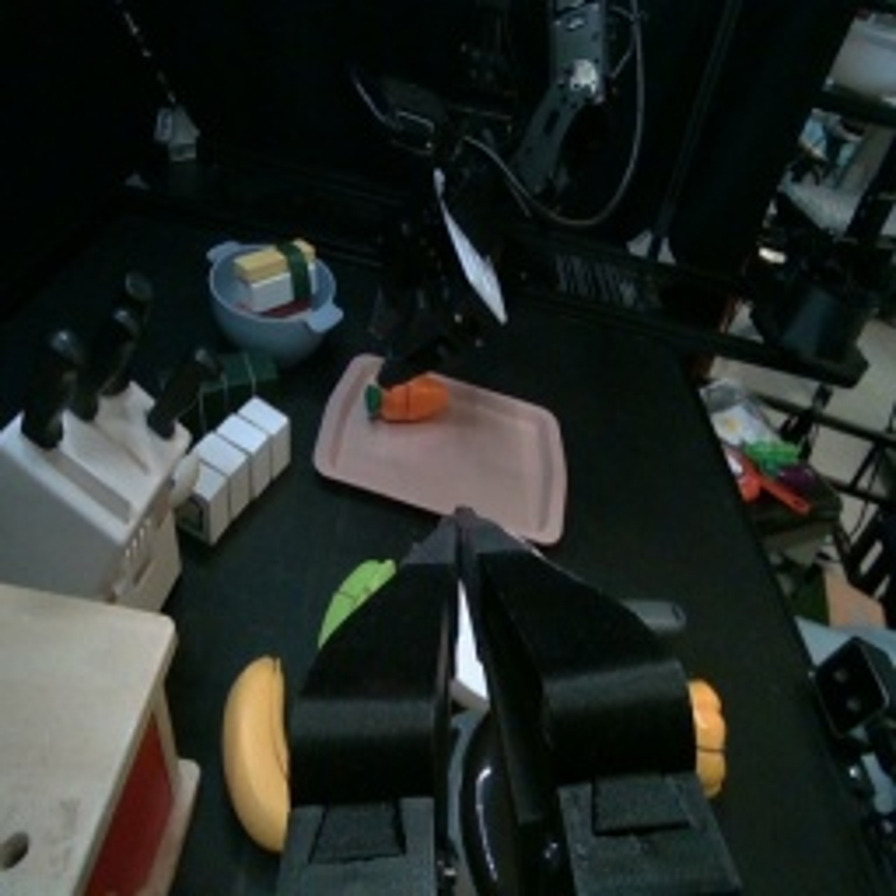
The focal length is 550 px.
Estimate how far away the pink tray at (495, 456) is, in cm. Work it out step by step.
Real size ≈ 22.3 cm
Opposite edges: (325, 411), (564, 481)
Size in pixels = sqrt((564 - 325)^2 + (481 - 411)^2) = 249 px
Distance = focal length * real size / size in pixels = 550 * 22.3 / 249 = 49.3 cm
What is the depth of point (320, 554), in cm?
41.4
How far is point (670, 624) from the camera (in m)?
0.402
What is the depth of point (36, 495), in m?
0.256
